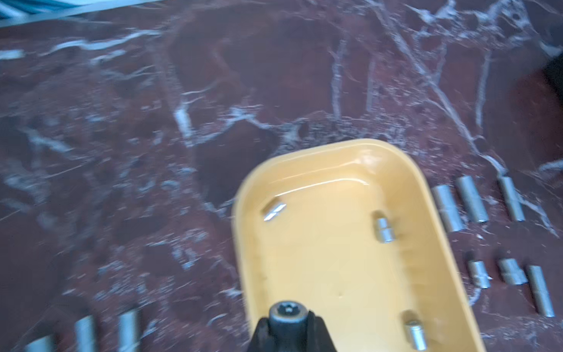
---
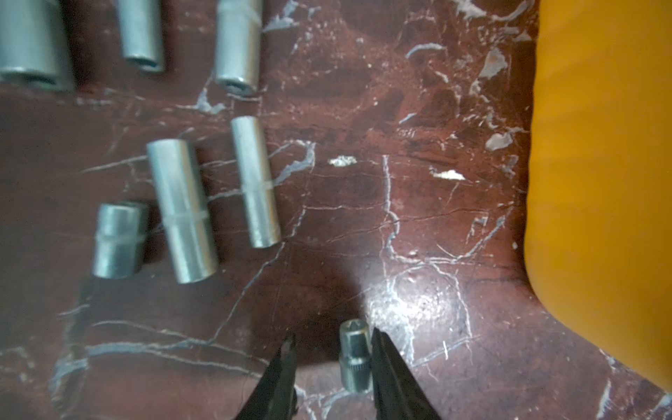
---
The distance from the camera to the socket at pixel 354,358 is 9 cm.
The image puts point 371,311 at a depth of 11 cm.
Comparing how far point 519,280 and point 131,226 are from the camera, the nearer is point 131,226.
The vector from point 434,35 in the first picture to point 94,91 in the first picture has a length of 43 cm.
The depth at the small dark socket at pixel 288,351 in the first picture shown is 8 cm.
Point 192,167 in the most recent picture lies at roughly 9 cm from the camera.
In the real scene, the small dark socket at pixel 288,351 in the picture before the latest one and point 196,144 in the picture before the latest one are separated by 24 cm, point to point.
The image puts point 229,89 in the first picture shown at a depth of 31 cm.
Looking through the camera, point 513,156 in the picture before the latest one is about 30 cm away.
